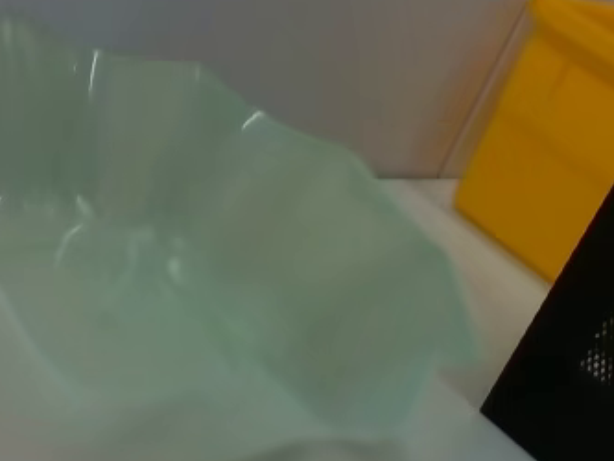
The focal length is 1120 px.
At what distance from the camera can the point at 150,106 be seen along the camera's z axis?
42.8 cm

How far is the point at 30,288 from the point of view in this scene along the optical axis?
0.374 m

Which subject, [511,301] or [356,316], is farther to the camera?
[511,301]

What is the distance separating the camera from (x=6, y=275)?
373 millimetres

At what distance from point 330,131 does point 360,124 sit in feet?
0.062

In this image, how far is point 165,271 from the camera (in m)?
0.418

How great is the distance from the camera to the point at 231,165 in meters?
0.438

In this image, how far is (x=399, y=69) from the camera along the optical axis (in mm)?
544

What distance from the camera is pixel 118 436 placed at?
32.9 centimetres

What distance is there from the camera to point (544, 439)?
1.339 ft

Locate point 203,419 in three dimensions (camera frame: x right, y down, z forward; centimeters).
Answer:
(-3.2, 6.0, 35.1)

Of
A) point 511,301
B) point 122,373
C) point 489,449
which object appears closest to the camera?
point 122,373

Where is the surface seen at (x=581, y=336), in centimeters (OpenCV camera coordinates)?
(9.7, 3.7, 39.5)

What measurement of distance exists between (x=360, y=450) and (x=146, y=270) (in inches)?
4.15

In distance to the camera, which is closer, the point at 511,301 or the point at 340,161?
the point at 340,161

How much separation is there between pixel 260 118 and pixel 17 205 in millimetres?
100

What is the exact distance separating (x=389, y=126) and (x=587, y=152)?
0.099 m

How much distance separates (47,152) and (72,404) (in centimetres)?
12.9

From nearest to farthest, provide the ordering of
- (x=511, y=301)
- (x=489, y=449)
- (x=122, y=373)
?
(x=122, y=373) → (x=489, y=449) → (x=511, y=301)

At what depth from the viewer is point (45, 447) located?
31.5 centimetres

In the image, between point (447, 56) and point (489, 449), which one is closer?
point (489, 449)

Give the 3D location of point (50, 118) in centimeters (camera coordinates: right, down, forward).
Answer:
(-9.2, -4.0, 40.6)

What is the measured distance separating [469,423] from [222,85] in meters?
0.161
